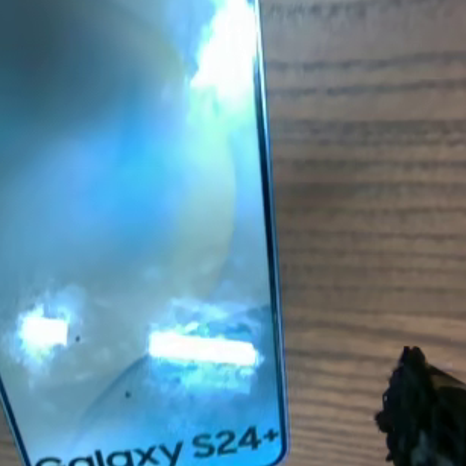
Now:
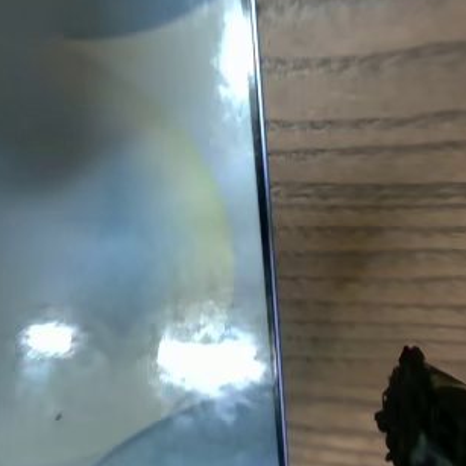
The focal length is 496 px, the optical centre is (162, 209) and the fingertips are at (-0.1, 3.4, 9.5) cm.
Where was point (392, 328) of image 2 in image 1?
[378, 256]
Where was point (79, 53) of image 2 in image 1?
out of view
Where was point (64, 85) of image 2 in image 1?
[88, 27]
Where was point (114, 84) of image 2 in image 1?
[133, 27]
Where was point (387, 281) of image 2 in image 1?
[373, 212]
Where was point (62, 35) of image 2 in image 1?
out of view
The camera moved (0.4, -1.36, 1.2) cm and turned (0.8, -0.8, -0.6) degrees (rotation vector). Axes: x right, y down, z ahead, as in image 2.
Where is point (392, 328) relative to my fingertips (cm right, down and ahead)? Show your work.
Same point in image 1: (378, 256)
Lens distortion: small
With the camera's turn undone = (378, 256) rotated by (-0.8, 0.8, 0.6) degrees = (386, 266)
Parallax in y = 266 - 328 = -62 px
Pixels from centre = 266 - 209 = 57 px
Depth = (focal length · move down - pixels from centre · move ahead) / parallax = (496 · (-1.36) - 57 · 1.2) / (-62) = (-674.56 - 68.4) / (-62) = -742.96 / (-62) = 12.0 cm
Right of the camera = (x - centre x) · depth / focal length = (392 - 162) · 12.0 / 496 = 5.6 cm
Down from the camera = (y - centre y) · depth / focal length = (328 - 209) · 12.0 / 496 = 2.9 cm
From the fingertips = (right, down, depth) - fingertips = (5.6, 2.9, 12.0) - (-0.1, 3.4, 9.5) = (5.7, -0.5, 2.5) cm
Is that point where the fingertips would close? no
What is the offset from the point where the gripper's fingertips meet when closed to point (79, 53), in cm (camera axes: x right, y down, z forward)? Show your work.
Same point in image 1: out of view, so can't triangulate
Depth by eye ≈ 8.6 cm
Right of the camera = (x - centre x) · depth / focal length = (79 - 162) · 8.6 / 496 = -1.4 cm
Down from the camera = (y - centre y) · depth / focal length = (53 - 209) · 8.6 / 496 = -2.7 cm
From the fingertips = (right, down, depth) - fingertips = (-1.4, -2.7, 8.6) - (-0.1, 3.4, 9.5) = (-1.3, -6.1, -0.9) cm
Is that point where the fingertips would close? no
